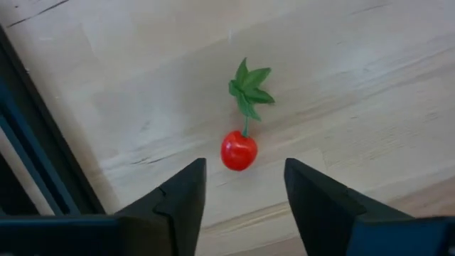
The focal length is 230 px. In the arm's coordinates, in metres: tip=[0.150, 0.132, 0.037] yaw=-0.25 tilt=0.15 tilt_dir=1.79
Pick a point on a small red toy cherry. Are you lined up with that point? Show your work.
Small red toy cherry: pixel (238, 151)
Spot straight below the gripper: (249, 146)
Gap right in the picture ≈ -0.008 m
Gap up in the picture ≈ -0.002 m
Picture right, in the arm's axes = (cos(yaw), sin(yaw)) = (cos(-0.25), sin(-0.25)) = (0.969, -0.247)
Picture up, in the arm's axes = (-sin(yaw), cos(yaw)) = (0.247, 0.969)
Move = gap right × picture right + gap up × picture up = -0.008 × (0.969, -0.247) + (-0.002) × (0.247, 0.969) = (-0.008, 0.000) m
Target = tip + move = (0.150, 0.132) + (-0.008, 0.000) = (0.142, 0.132) m
Distance to move = √((-0.008)² + 0.000²) = 0.008 m
Lined up (within 0.02 m)? 0.008 < 0.02, so yes
